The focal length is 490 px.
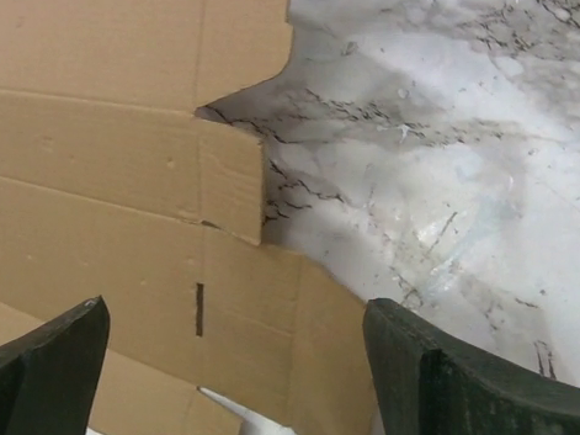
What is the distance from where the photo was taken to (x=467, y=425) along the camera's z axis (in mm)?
82

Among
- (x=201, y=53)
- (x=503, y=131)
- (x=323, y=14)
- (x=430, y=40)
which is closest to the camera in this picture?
(x=201, y=53)

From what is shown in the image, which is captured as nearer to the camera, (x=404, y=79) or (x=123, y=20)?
(x=123, y=20)

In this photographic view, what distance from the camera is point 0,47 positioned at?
0.806ft

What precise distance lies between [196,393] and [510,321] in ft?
0.508

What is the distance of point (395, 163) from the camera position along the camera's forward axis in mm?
236

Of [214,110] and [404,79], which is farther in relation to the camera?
[214,110]

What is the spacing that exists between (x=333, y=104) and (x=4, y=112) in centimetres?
17.6

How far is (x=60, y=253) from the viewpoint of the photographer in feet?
0.882

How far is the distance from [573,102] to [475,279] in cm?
8.3

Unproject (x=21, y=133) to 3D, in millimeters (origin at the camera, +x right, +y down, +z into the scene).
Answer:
(-144, -45, 252)

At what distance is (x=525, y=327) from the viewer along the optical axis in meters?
0.196

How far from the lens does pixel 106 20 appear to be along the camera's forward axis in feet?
0.704

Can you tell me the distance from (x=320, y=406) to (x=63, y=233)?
0.551ft

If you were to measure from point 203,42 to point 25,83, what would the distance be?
11.2 cm

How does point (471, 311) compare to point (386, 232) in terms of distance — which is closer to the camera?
point (471, 311)

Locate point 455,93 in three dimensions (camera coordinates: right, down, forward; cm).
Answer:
(7.6, -5.7, 23.3)

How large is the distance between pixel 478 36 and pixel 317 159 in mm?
93

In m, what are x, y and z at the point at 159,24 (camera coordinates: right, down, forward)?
(-0.054, -0.080, 0.202)

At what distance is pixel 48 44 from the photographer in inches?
9.12

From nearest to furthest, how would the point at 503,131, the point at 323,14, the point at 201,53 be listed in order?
the point at 201,53 < the point at 503,131 < the point at 323,14

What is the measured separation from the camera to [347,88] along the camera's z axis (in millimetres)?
258

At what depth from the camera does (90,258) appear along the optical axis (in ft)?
0.850
